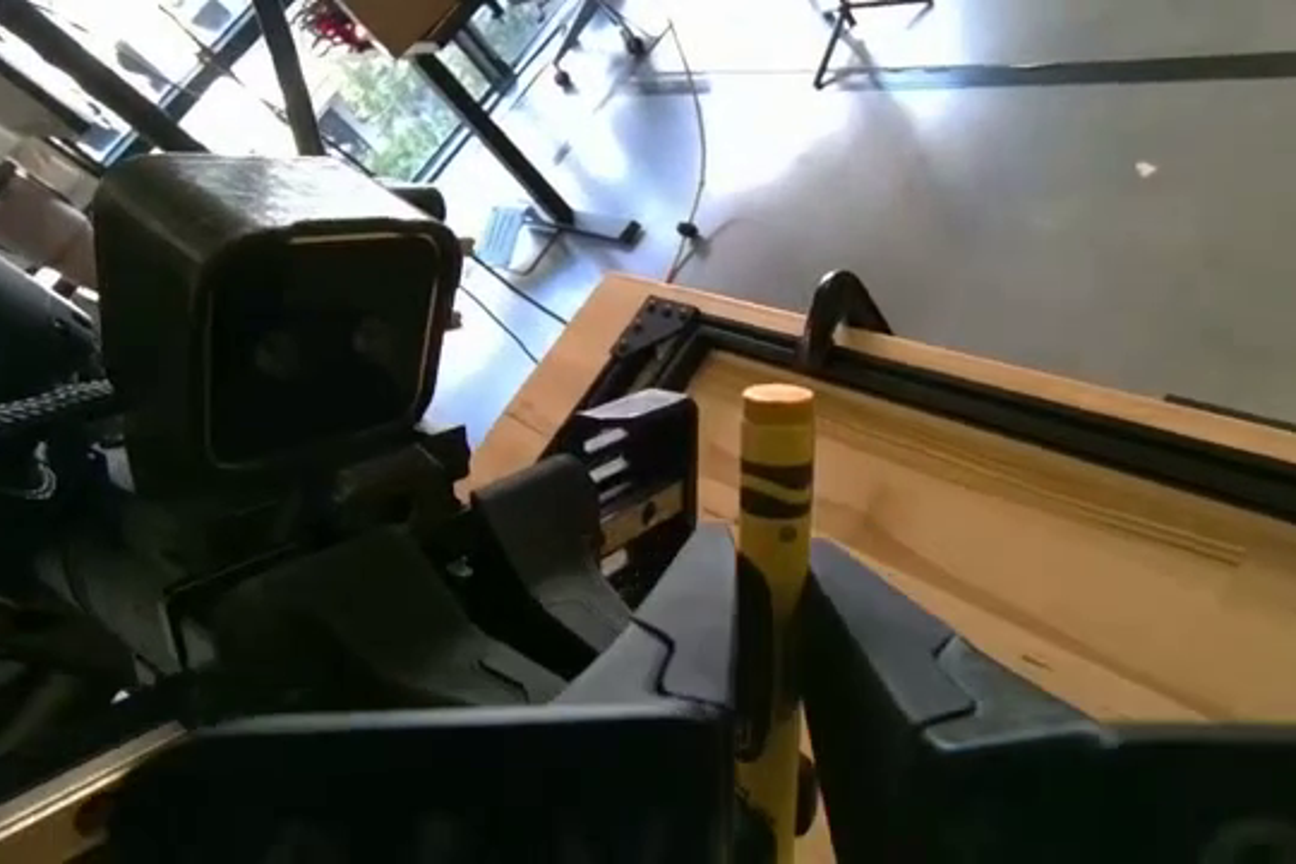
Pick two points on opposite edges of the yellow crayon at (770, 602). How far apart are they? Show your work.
Real size ≈ 5.5 cm
Opposite edges: (762, 816), (780, 384)
Size in the image = √((780 - 762)² + (816 - 384)²) = 432 px
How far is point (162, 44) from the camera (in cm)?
283.8
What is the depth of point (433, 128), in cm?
318.7
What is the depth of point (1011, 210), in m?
1.691
